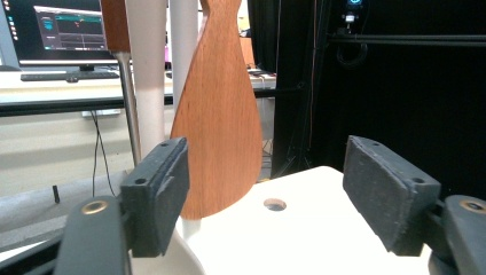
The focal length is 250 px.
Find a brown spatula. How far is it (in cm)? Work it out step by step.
Location: (217, 120)
Edges: (202, 27), (225, 206)
Size in the image = √((225 − 202)² + (206 − 27)²) = 180 px
True size ≈ 11.8 cm
Distance = focal length × true size / size in the image = 250 × 11.8 / 180 = 16.4 cm
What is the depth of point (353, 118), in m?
1.364
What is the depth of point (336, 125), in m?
1.461
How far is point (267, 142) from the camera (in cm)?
205.7
